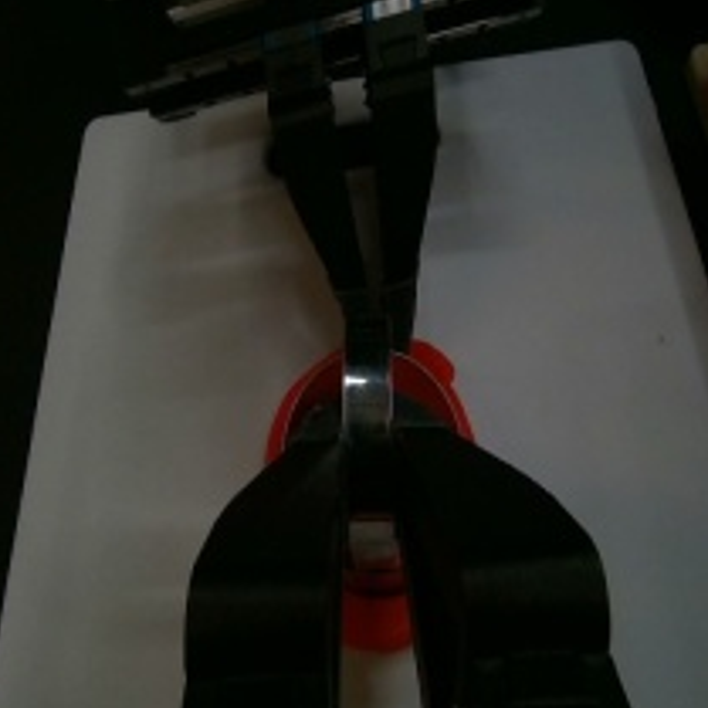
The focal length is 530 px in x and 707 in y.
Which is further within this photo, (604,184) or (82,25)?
(82,25)

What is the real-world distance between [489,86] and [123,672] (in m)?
0.249

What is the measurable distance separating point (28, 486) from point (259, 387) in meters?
0.100

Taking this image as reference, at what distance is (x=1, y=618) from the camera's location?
0.194 m

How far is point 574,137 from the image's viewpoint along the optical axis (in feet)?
0.810

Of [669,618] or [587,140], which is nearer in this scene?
[669,618]

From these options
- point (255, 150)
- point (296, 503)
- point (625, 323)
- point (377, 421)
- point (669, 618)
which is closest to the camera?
point (296, 503)

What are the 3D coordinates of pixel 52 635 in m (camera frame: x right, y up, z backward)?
(-0.112, -0.078, -0.190)

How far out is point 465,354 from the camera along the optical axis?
0.214 meters

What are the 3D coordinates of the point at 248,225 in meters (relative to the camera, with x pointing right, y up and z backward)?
(-0.049, 0.045, -0.247)

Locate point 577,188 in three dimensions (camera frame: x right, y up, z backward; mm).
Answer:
(99, 55, -237)

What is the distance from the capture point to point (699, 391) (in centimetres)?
20.0

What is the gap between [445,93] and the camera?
10.39 inches

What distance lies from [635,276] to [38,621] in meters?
0.254

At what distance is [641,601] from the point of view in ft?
0.582

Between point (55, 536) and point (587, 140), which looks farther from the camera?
point (587, 140)

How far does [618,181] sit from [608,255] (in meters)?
0.031

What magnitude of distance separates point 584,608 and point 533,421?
13.6 centimetres

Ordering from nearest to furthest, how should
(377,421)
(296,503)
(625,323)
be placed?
(296,503) → (377,421) → (625,323)

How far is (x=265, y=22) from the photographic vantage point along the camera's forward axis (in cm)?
16.6

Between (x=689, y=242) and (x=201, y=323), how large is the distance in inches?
8.14

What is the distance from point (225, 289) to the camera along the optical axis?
23.6 centimetres

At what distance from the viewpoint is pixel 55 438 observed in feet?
0.714
